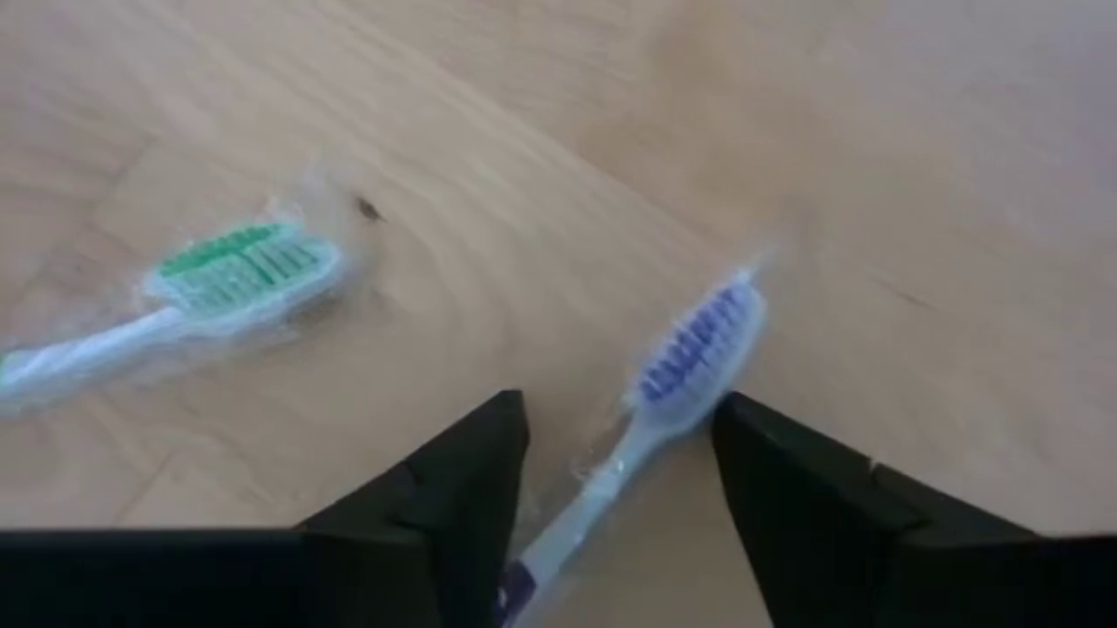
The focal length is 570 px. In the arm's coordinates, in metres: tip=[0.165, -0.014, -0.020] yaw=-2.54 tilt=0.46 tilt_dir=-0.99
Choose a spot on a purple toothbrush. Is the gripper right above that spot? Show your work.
Purple toothbrush: at (672, 393)
Where the gripper would land: (615, 413)
Error right in the image ≈ 0.009 m
Error up in the image ≈ 0.004 m
Image right, in the arm's axes = (cos(yaw), sin(yaw)) = (cos(-2.54), sin(-2.54)) = (-0.824, -0.566)
Image up, in the arm's axes = (-sin(yaw), cos(yaw)) = (0.566, -0.824)
Move = error right × image right + error up × image up = 0.009 × (-0.824, -0.566) + 0.004 × (0.566, -0.824) = (-0.005, -0.008) m
Goal = tip + move = (0.165, -0.014) + (-0.005, -0.008) = (0.160, -0.022) m
Distance to move = √((-0.005)² + (-0.008)²) = 0.009 m
Lined up (within 0.02 m)? 0.009 < 0.02, so yes
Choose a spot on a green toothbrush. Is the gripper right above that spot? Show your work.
Green toothbrush: at (184, 297)
Where the gripper would land: (615, 413)
Error right in the image ≈ -0.074 m
Error up in the image ≈ 0.019 m
Image right, in the arm's axes = (cos(yaw), sin(yaw)) = (cos(-2.54), sin(-2.54)) = (-0.824, -0.566)
Image up, in the arm's axes = (-sin(yaw), cos(yaw)) = (0.566, -0.824)
Move = error right × image right + error up × image up = -0.074 × (-0.824, -0.566) + 0.019 × (0.566, -0.824) = (0.072, 0.026) m
Goal = tip + move = (0.165, -0.014) + (0.072, 0.026) = (0.237, 0.012) m
Distance to move = √(0.072² + 0.026²) = 0.077 m
Lined up (within 0.02 m)? 0.077 ≥ 0.02, so no
